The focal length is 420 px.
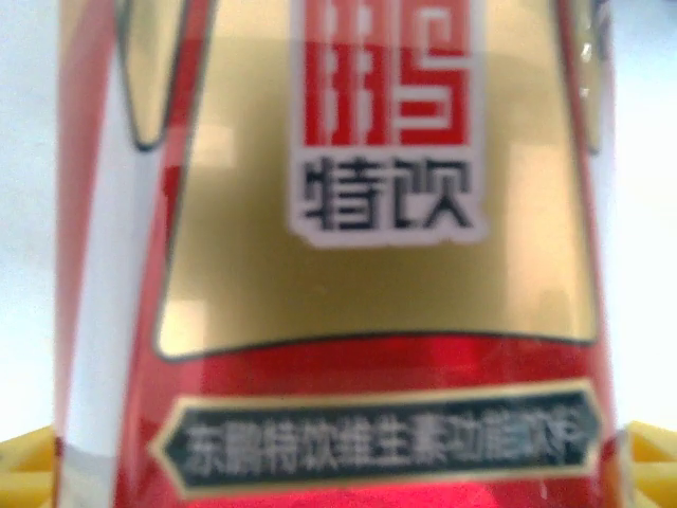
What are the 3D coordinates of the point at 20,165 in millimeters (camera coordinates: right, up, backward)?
(-68, 19, -88)

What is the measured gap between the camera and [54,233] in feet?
0.295

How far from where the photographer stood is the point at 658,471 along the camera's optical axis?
0.058 meters

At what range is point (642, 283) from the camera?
0.349ft

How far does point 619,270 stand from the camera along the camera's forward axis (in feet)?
0.346

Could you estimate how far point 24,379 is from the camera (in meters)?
0.091

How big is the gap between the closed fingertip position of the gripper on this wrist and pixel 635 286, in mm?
80

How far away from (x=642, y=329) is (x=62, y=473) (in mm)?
128

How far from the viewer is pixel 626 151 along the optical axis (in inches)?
4.10

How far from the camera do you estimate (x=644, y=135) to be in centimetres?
10.4

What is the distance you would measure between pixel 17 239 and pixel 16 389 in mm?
33

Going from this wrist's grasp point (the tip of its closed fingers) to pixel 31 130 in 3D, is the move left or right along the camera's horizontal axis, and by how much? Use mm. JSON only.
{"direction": "left", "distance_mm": 68}

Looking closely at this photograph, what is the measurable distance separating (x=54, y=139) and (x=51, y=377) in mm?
52

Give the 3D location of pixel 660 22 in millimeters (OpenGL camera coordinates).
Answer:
(80, 58, -103)

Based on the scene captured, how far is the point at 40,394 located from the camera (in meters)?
0.091

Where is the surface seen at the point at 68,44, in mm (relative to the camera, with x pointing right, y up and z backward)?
(-58, 45, -88)

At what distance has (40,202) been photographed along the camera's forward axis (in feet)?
0.293

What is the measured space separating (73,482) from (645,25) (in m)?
0.151

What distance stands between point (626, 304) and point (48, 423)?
14.2 cm

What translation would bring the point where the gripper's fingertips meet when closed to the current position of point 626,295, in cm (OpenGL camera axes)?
(7.3, 2.4, -1.3)
